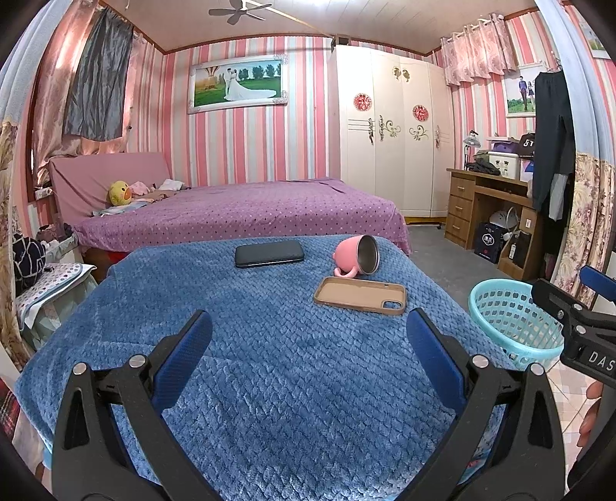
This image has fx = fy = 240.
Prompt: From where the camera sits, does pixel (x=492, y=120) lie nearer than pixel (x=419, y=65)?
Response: Yes

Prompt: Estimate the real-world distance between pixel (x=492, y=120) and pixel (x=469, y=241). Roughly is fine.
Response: The distance from pixel (x=492, y=120) to pixel (x=469, y=241) is 5 feet.

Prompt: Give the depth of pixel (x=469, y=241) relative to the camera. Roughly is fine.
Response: Pixel (x=469, y=241) sits 6 feet from the camera.

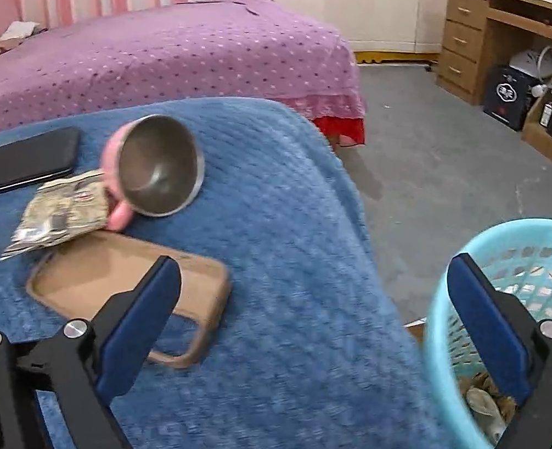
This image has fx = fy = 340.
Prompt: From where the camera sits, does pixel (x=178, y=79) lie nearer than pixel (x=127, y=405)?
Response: No

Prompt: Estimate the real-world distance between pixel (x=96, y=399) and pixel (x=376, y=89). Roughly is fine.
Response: The distance from pixel (x=96, y=399) to pixel (x=376, y=89) is 7 feet.

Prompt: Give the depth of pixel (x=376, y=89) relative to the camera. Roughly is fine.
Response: Pixel (x=376, y=89) sits 6 feet from the camera.

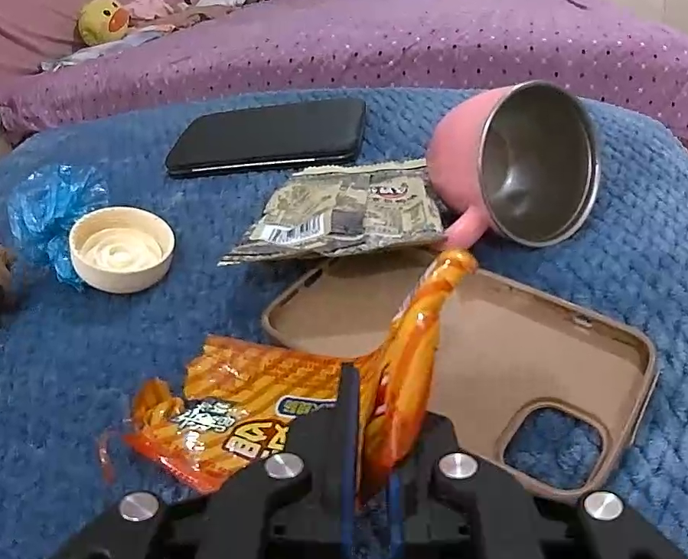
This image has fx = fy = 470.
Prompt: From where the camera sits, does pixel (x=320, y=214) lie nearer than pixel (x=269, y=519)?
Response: No

